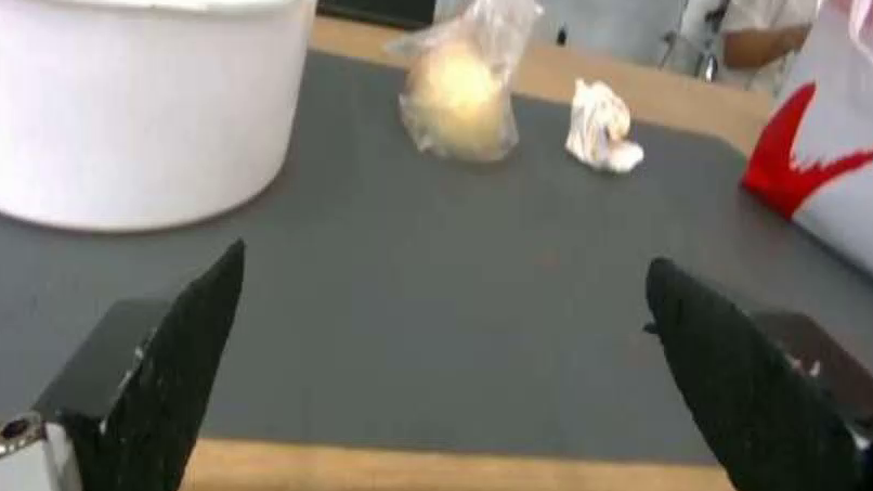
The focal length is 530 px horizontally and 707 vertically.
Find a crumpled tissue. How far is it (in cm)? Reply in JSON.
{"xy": [598, 127], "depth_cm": 44.2}
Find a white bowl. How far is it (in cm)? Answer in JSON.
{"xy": [101, 99], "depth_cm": 20.7}
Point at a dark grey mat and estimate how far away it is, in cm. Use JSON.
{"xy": [405, 318], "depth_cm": 25.2}
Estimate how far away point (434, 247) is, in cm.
30.2
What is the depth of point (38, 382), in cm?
18.3
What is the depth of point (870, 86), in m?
0.38
